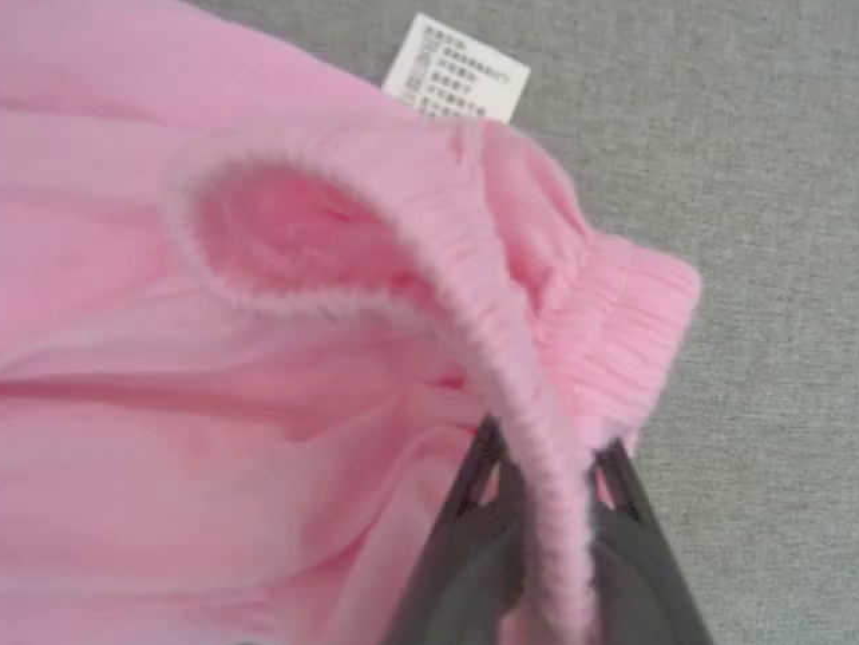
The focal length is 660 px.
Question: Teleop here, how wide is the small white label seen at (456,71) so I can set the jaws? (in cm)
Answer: 1.8 centimetres.

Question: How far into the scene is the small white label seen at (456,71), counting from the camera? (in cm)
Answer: 14.0 centimetres.

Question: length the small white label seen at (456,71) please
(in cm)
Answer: 2.7 centimetres.

